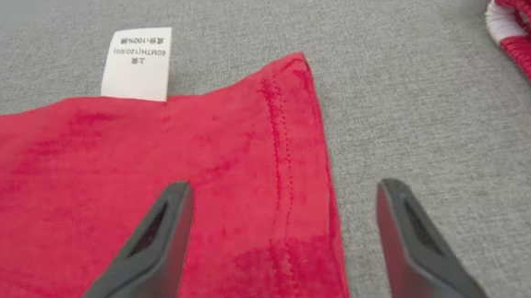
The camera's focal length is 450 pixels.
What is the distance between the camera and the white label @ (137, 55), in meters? 0.183
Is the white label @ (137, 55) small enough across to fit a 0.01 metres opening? no
